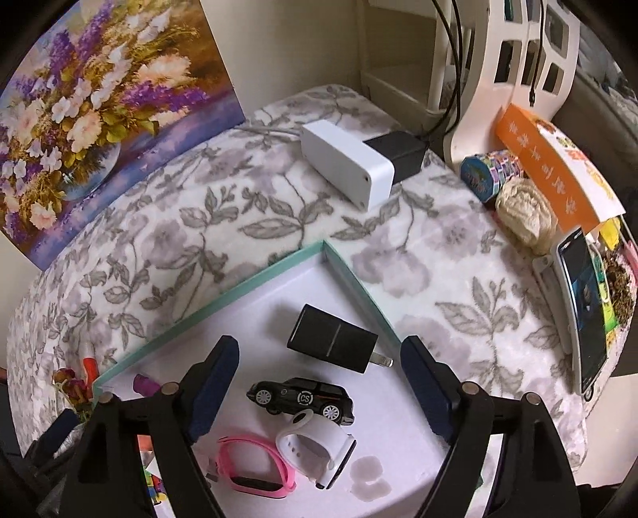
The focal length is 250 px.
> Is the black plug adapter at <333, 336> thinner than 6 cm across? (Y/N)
Y
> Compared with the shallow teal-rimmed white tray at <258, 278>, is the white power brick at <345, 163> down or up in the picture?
up
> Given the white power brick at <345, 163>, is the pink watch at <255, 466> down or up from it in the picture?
down
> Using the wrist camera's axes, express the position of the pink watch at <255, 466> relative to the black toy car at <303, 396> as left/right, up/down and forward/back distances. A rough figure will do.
left: 4 cm, down: 8 cm, forward: 0 cm
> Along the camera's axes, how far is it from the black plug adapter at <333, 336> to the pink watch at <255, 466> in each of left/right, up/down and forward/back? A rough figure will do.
left: 6 cm, down: 11 cm, forward: 0 cm
